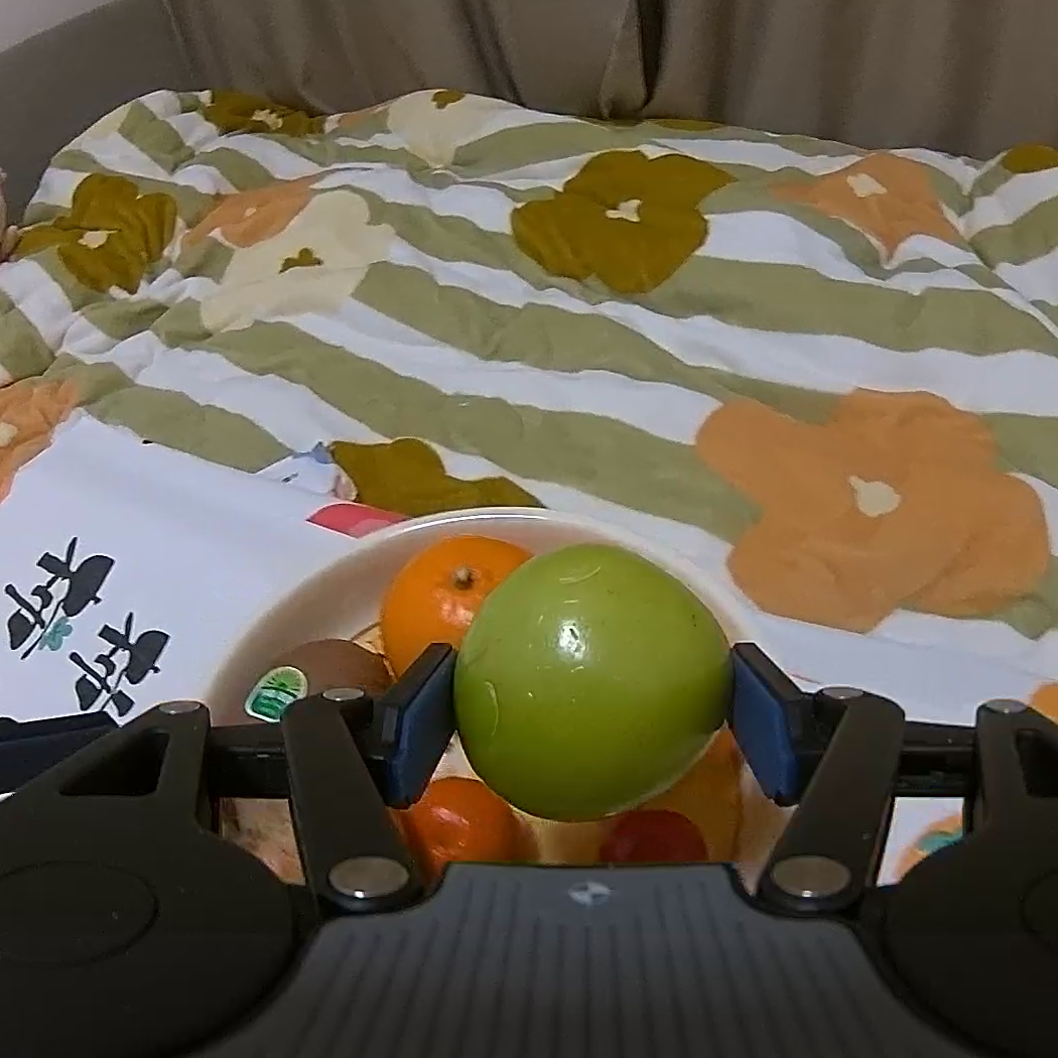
<question>Suppose a lens blur is added that grows stronger with distance from the camera. Which of the green apple or the small orange fruit at (432,600) would be less blurred?</question>
<answer>the green apple</answer>
<question>If the arm is centered on the green apple and needs to be centered on the small orange fruit at (432,600), does it move right or left in the camera view?</question>
<answer>left</answer>
<question>Taking error as where the robot ended minus where it should be, in image x increasing rightward: if it should be at the small orange fruit at (432,600) but ended at the green apple, is the error negative or positive?</question>
<answer>positive</answer>
